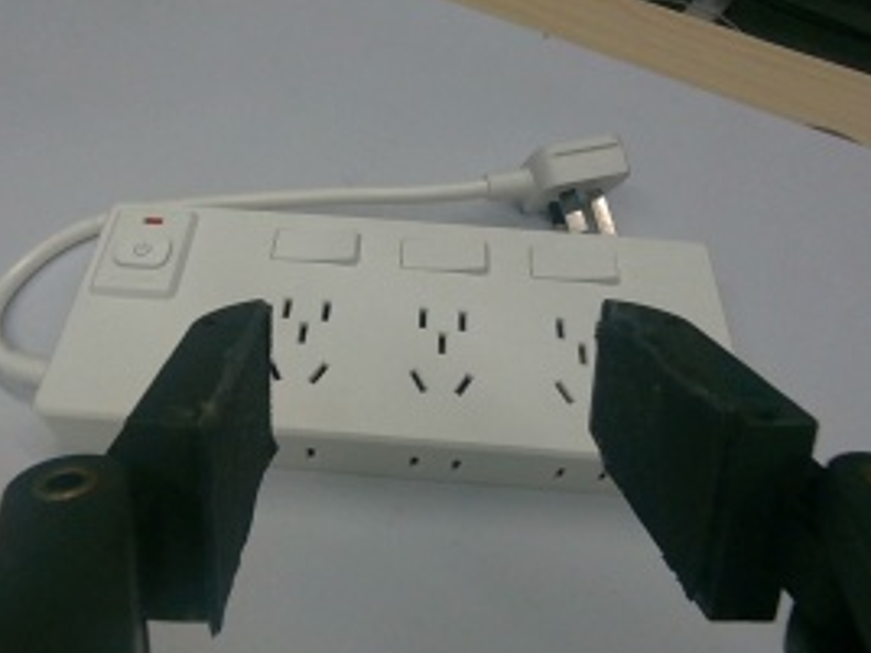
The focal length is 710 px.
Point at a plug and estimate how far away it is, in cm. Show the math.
Pixel: (563, 180)
Endpoints: (492, 185), (619, 185)
Apparent size = 619 − 492 = 127 px
Actual size ≈ 4.9 cm
Depth = focal length × actual size ÷ apparent size = 710 × 4.9 ÷ 127 = 27.4 cm
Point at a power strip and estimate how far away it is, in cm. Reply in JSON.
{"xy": [433, 316], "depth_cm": 22.8}
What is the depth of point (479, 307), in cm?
23.0
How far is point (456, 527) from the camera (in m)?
0.213
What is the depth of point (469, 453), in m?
0.205
